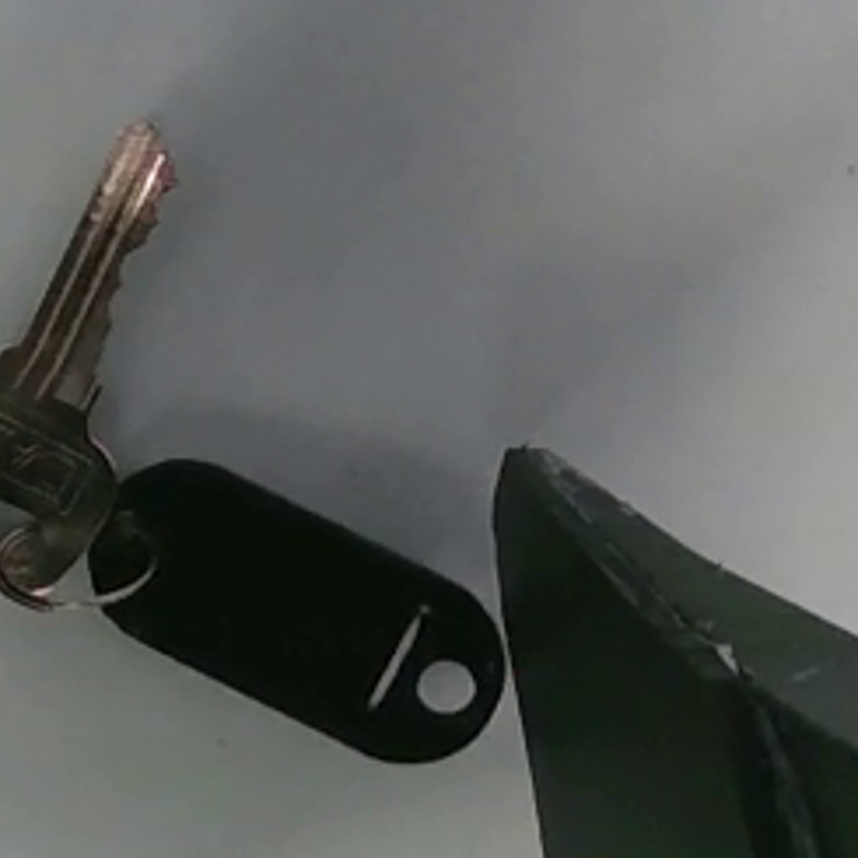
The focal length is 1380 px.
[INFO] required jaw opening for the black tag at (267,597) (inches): 0.8
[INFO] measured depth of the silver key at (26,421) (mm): 149
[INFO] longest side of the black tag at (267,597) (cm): 4.9
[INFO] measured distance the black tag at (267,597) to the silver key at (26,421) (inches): 1.3
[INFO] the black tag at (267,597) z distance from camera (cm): 15.5
